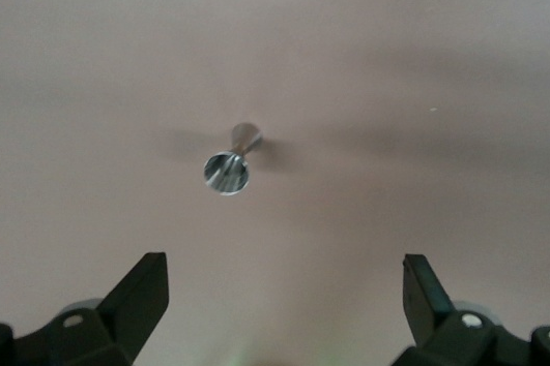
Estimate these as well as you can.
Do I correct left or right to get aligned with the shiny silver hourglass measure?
Pretty sure it's left.
